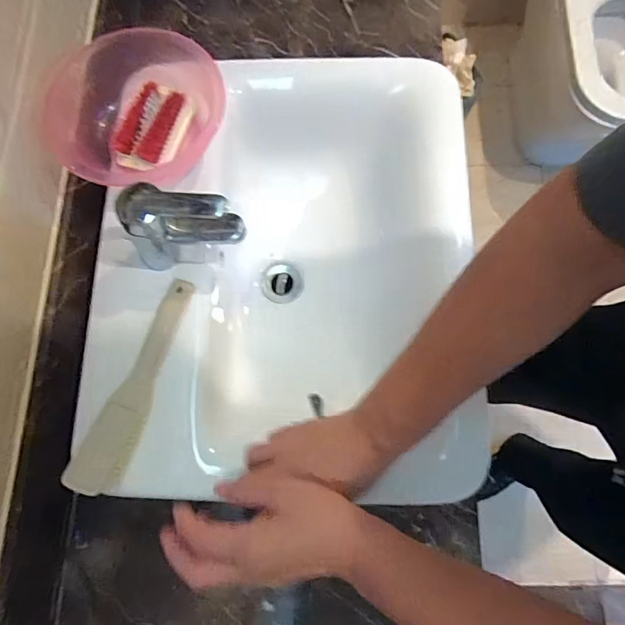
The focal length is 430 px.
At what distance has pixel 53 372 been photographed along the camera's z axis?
489 mm

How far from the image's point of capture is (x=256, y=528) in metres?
0.312

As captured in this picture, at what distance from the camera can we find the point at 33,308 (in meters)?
0.492

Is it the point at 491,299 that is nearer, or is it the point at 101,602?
the point at 491,299

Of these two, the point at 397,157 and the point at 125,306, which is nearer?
the point at 125,306

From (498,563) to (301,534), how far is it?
1.024m

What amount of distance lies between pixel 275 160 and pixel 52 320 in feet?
1.157

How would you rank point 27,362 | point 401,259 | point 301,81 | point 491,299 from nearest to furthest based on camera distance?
1. point 491,299
2. point 27,362
3. point 301,81
4. point 401,259

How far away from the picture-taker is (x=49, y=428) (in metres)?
0.477

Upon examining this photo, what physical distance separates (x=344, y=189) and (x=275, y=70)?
18.1 centimetres

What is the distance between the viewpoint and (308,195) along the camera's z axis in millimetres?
624

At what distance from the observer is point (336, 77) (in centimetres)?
57.4

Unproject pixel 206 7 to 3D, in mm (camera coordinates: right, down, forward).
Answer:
(-180, -518, 730)

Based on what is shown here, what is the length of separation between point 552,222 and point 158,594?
0.568 metres

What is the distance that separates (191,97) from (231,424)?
0.401 m

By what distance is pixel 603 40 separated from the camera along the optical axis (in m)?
1.109

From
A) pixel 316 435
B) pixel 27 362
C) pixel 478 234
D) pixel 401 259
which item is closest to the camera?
pixel 316 435

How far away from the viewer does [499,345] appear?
0.332m

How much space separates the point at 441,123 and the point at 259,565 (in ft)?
1.830

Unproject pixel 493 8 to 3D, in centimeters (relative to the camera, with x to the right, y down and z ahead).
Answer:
(59.3, -99.4, 140.6)

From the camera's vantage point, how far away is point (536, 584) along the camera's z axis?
3.527 ft

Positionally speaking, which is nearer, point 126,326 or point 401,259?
point 126,326

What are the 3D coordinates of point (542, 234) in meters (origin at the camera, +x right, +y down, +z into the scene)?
(0.160, -0.055, 0.300)
